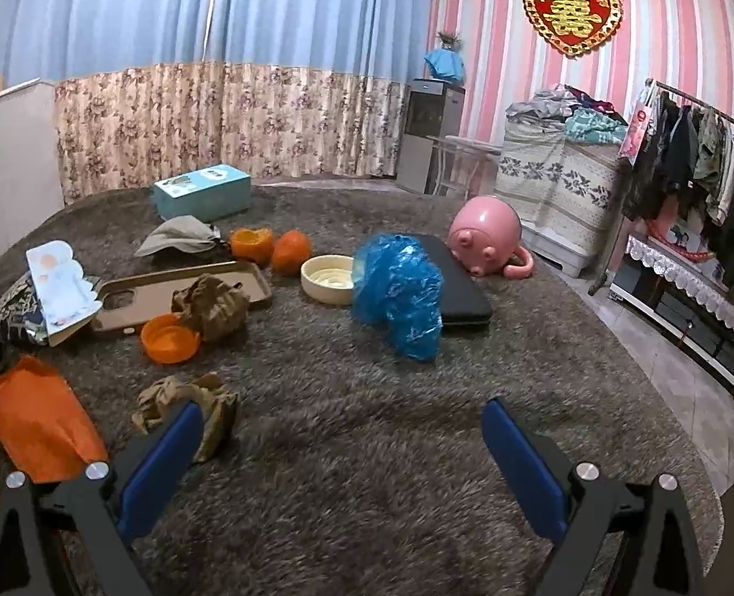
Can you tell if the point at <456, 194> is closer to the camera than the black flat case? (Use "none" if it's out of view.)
nope

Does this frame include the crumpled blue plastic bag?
yep

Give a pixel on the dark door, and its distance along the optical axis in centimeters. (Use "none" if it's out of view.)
none

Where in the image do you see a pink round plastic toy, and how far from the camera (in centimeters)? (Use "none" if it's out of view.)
<488, 233>, 33.0 centimeters

